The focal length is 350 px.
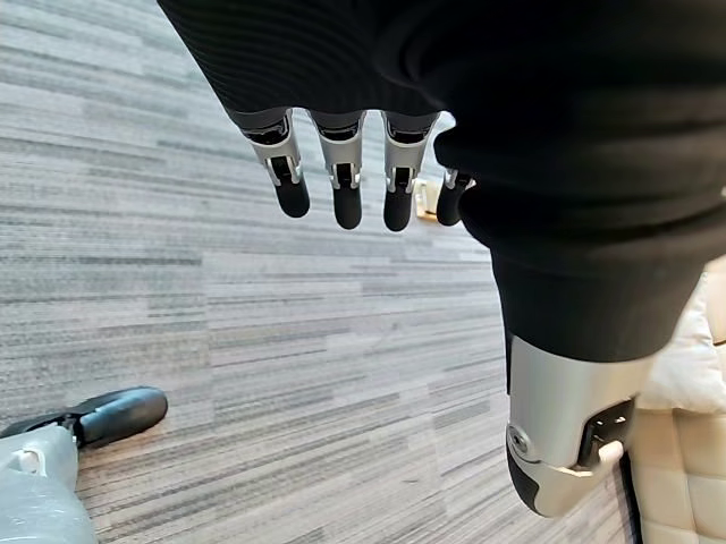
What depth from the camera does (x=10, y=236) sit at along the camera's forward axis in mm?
476

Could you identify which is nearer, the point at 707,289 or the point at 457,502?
the point at 457,502

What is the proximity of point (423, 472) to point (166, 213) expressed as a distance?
732mm

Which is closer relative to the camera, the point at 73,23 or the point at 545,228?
the point at 545,228

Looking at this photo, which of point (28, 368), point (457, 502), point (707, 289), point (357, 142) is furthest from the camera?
point (707, 289)

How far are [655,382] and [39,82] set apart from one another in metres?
1.552

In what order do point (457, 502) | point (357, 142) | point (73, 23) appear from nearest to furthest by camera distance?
1. point (357, 142)
2. point (73, 23)
3. point (457, 502)

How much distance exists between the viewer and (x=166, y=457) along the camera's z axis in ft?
1.720

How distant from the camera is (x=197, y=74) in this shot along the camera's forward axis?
0.658 meters

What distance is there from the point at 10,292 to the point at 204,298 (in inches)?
9.37

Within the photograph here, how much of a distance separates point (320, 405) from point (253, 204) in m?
0.404

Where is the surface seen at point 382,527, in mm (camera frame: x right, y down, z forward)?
(25, 476, 702)

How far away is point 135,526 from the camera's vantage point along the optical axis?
19.27 inches

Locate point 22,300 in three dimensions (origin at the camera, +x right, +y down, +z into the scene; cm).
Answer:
(-46.8, 1.5, 47.0)

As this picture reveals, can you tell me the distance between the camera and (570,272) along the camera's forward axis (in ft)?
0.161

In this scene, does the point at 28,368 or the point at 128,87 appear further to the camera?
the point at 128,87

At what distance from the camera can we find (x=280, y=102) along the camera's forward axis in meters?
0.088

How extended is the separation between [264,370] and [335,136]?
0.551 m

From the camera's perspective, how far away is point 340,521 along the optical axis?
25.73 inches

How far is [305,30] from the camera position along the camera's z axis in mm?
63

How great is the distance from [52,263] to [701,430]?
1.618m

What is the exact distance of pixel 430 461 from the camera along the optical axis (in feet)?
2.634

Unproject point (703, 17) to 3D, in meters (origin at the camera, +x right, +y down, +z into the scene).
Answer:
(0.031, -0.026, 0.032)
